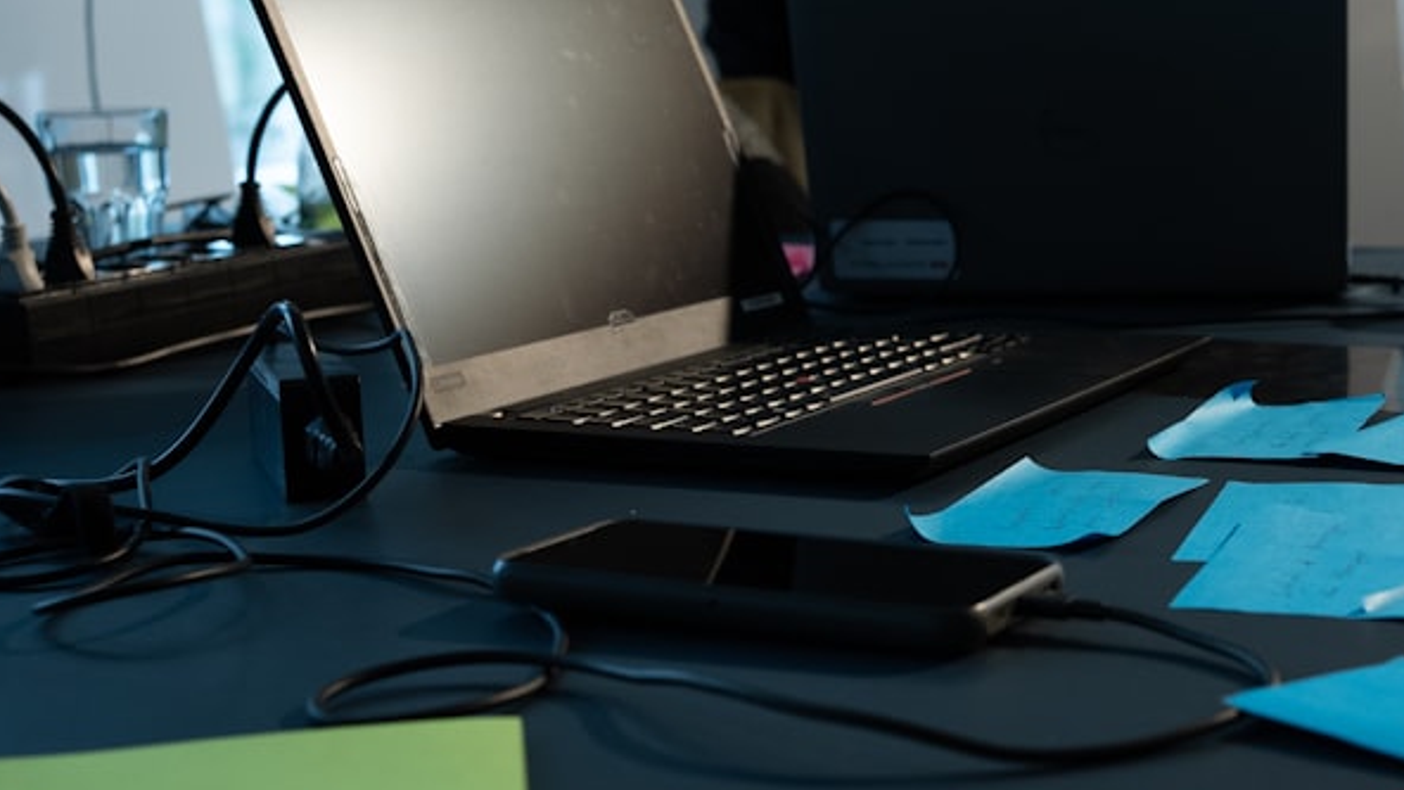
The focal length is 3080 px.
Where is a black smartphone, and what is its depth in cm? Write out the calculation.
Location: (779, 584)
Endpoints: (499, 570), (1058, 589)
Size in the image = √((1058 - 499)² + (589 - 570)²) = 559 px
True size ≈ 15.6 cm
Distance from the camera = focal length × true size / size in the image = 3080 × 15.6 / 559 = 86.0 cm
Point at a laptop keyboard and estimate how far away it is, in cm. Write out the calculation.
Location: (771, 385)
Endpoints: (520, 413), (1018, 338)
Size in the image = √((1018 - 520)² + (413 - 338)²) = 504 px
True size ≈ 18.7 cm
Distance from the camera = focal length × true size / size in the image = 3080 × 18.7 / 504 = 114.3 cm
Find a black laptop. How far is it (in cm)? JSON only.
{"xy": [605, 231], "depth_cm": 121.4}
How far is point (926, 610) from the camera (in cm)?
83.2
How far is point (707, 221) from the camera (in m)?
1.29
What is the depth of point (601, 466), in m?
1.06
